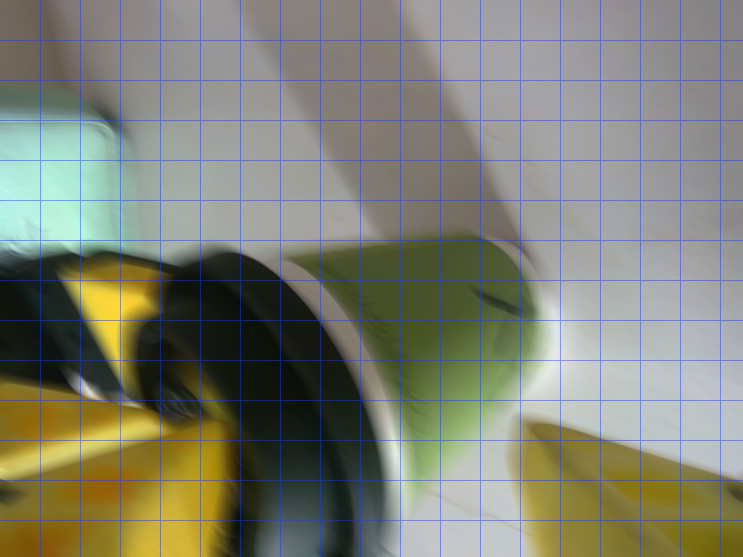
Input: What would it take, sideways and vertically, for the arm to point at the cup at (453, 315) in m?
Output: Go 0.020 m right and 0.010 m up.
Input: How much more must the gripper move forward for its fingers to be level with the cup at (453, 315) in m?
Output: Still 0.034 m.
